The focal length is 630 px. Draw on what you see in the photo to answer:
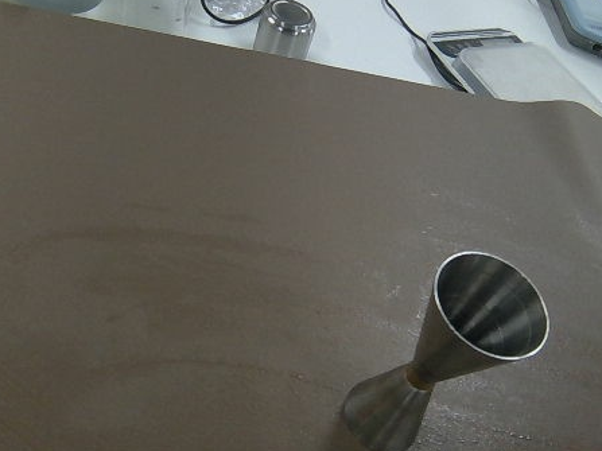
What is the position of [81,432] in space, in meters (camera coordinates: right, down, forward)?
(-0.101, 0.095, 0.283)

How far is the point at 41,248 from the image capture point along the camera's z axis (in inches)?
13.24

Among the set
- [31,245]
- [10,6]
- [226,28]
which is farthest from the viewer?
[226,28]

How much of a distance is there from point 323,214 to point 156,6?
0.238 meters

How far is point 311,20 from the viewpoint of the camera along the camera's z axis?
0.641m

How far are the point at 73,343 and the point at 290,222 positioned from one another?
0.151m

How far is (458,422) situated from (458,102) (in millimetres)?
285

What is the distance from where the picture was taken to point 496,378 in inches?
14.36

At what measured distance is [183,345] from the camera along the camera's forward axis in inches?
12.74

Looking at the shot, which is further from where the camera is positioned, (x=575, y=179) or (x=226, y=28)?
(x=226, y=28)

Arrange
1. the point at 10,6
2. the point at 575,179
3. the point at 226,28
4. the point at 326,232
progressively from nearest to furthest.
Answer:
the point at 326,232 → the point at 10,6 → the point at 575,179 → the point at 226,28

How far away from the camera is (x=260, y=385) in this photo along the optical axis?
0.321m

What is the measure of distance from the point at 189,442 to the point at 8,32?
313 mm

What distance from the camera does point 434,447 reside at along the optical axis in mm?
327

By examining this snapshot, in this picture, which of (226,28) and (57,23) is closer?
(57,23)

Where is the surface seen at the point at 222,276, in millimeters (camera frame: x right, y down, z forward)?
(-45, 29, 357)

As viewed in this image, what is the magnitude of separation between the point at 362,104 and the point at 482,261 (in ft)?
0.847

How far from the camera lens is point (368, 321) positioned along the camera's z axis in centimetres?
36.6

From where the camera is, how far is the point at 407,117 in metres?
0.498

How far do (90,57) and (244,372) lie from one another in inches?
10.09

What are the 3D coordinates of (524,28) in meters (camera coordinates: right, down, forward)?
(0.306, -0.269, 0.871)

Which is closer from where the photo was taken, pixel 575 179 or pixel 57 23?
pixel 57 23

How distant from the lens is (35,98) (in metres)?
0.403
